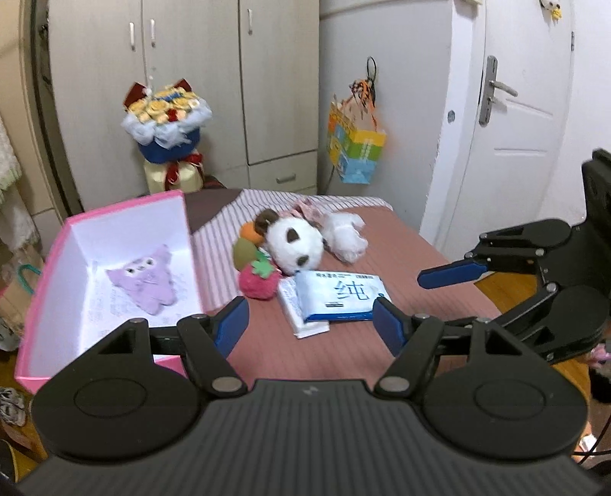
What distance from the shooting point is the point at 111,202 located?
89.4 cm

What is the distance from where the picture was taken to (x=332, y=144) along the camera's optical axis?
3.316ft

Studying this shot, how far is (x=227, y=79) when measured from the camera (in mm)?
912

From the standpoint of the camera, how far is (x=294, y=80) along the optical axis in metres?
1.048

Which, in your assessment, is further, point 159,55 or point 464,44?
point 159,55

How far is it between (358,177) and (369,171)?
0.044 metres

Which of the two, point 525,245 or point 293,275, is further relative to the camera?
point 293,275

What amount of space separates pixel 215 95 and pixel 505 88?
38.36 inches

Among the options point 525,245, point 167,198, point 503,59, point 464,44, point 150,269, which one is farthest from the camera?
point 503,59

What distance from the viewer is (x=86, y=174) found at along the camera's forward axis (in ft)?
2.578

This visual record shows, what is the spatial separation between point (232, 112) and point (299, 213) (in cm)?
75.5

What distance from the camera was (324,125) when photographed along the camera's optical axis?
1219mm

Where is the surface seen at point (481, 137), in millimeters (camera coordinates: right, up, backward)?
(538, 306, -732)

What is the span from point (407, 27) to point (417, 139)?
0.353 metres

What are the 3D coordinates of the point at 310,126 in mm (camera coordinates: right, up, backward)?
(9, 484, -1206)

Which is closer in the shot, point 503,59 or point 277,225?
point 277,225

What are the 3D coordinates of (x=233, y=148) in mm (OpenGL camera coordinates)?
(-297, 347, -1073)

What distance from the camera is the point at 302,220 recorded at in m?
0.398

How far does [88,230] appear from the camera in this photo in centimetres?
35.0

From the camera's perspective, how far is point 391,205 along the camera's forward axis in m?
0.941

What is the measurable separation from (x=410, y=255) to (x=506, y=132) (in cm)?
71.7

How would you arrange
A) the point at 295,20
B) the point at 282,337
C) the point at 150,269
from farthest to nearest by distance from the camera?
the point at 295,20 > the point at 150,269 > the point at 282,337

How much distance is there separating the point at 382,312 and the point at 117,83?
1042mm
